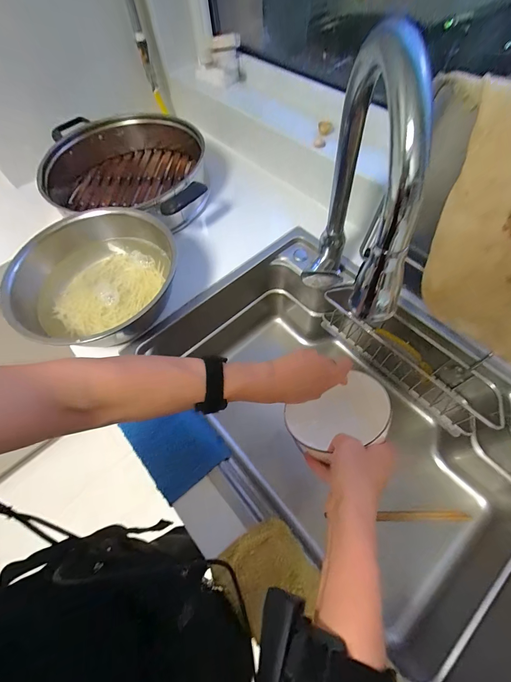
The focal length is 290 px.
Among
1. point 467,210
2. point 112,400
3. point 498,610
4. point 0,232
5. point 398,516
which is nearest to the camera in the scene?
point 112,400

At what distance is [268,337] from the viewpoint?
76.5 cm

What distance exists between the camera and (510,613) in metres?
0.392

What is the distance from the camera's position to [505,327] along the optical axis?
40.4 centimetres

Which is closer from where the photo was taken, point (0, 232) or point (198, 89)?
point (198, 89)

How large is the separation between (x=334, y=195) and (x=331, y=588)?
46.1 centimetres

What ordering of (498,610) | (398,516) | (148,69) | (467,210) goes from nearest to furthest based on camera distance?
(467,210), (498,610), (398,516), (148,69)

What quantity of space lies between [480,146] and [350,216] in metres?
0.281

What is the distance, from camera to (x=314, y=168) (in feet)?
2.015

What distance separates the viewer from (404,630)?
1.539ft

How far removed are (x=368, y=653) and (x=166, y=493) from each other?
0.294 meters

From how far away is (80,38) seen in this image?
1.678ft

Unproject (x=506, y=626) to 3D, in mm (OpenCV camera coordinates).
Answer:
(330, 375, 383)

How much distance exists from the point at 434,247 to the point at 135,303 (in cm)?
49.2

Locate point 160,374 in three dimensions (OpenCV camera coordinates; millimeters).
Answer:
(-94, 33, 286)

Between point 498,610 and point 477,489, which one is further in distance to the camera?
point 477,489

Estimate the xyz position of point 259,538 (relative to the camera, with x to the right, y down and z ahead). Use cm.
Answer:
(0.5, 25.4, 37.6)

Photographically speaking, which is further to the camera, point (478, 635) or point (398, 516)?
point (398, 516)

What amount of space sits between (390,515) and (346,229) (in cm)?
56.7

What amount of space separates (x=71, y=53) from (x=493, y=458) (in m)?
1.107

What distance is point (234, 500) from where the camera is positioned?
420 millimetres

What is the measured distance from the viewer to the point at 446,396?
508 millimetres

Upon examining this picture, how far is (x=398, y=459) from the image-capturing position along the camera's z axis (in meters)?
0.700
